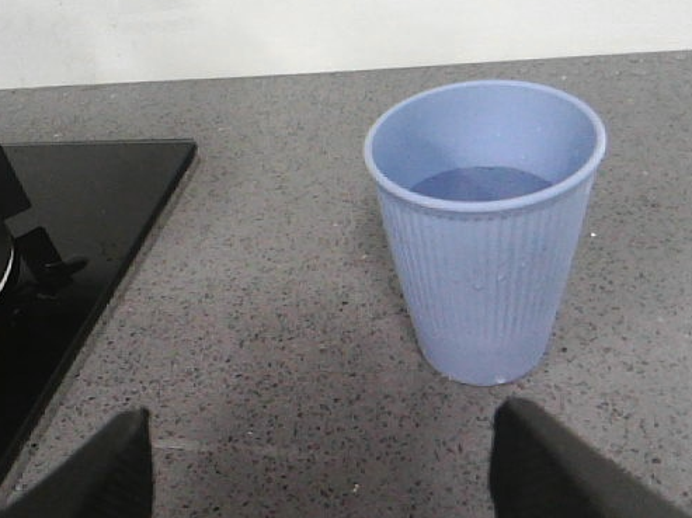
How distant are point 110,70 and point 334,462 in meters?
0.434

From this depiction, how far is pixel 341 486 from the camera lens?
267 millimetres

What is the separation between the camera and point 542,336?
0.280 metres

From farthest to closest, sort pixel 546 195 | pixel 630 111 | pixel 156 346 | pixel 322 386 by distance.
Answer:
1. pixel 630 111
2. pixel 156 346
3. pixel 322 386
4. pixel 546 195

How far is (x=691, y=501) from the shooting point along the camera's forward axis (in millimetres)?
246

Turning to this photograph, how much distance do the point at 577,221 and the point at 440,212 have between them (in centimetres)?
5.2

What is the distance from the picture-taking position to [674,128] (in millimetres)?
418

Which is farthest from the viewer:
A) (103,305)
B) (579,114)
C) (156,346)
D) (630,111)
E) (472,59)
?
(472,59)

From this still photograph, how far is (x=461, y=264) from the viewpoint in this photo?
9.29 inches

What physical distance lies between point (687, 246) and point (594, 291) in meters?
0.055

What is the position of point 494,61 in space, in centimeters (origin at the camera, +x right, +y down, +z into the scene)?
(11.0, -14.6, 51.6)

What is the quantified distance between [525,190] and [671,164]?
16.2 cm

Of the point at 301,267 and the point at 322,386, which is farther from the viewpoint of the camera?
the point at 301,267

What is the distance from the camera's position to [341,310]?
13.32 inches

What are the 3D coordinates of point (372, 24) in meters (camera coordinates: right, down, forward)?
(0.020, -0.175, 0.519)

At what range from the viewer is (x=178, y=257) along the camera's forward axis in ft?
1.281

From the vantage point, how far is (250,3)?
52.2cm

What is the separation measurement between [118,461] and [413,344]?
0.231 m

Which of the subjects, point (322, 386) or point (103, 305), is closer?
point (322, 386)

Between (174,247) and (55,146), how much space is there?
0.529 ft

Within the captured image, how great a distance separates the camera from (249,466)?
0.915ft

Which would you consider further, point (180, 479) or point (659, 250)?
point (659, 250)

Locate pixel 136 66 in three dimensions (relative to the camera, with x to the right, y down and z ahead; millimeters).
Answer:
(-174, -160, 573)
